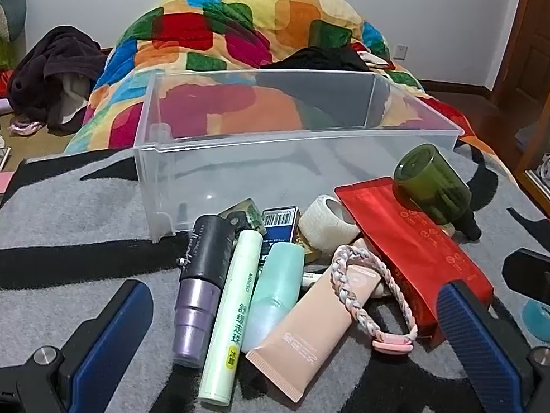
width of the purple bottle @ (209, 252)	2.2 centimetres.
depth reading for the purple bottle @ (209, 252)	18.6 centimetres.
